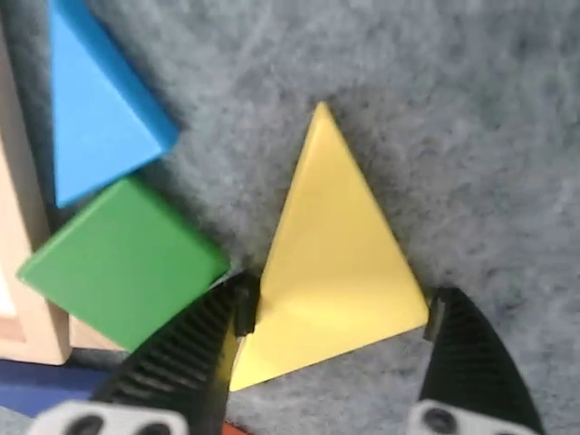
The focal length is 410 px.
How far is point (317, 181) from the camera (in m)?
0.091
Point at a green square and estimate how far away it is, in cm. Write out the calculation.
Position in the image: (128, 263)
Opposite edges: (77, 316), (179, 214)
Apparent size = sqrt((179 - 77)^2 + (316 - 214)^2) = 144 px
Physical size ≈ 3.8 cm
Depth = focal length * physical size / apparent size = 410 * 3.8 / 144 = 10.8 cm
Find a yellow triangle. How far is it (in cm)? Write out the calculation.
Position in the image: (341, 292)
Opposite edges: (272, 245), (421, 291)
Apparent size = sqrt((421 - 272)^2 + (291 - 245)^2) = 156 px
Physical size ≈ 4.1 cm
Depth = focal length * physical size / apparent size = 410 * 4.1 / 156 = 10.8 cm
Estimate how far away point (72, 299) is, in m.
0.104
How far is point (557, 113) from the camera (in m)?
0.083
